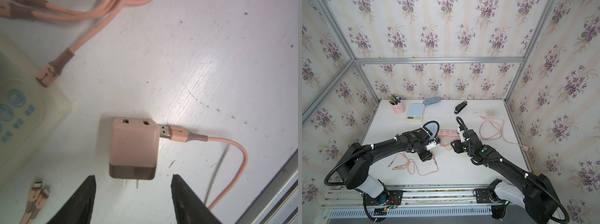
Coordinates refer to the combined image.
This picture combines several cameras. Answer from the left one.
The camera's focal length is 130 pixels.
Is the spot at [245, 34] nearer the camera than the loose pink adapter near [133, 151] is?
no
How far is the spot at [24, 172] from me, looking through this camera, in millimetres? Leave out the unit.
114
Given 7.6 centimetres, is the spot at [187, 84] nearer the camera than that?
no
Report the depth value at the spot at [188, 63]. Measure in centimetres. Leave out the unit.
11.9
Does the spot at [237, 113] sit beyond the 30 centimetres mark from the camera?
no
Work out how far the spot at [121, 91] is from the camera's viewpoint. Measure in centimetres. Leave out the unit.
11.3
